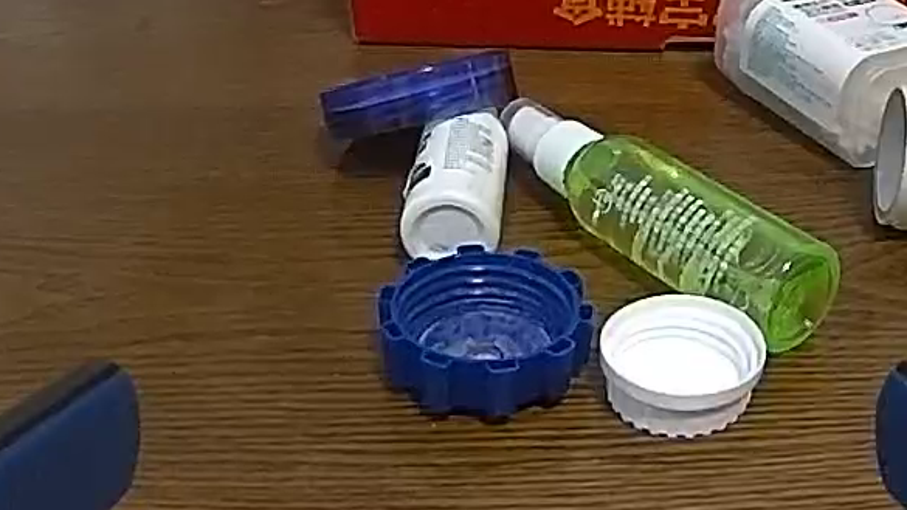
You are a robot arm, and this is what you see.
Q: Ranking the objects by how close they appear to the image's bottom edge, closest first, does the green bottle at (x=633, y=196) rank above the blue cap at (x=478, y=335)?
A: no
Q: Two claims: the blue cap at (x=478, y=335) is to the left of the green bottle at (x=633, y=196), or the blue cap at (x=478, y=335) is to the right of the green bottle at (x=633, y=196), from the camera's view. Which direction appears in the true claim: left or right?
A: left
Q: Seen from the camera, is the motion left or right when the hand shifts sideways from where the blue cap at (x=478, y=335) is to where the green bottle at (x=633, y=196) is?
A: right
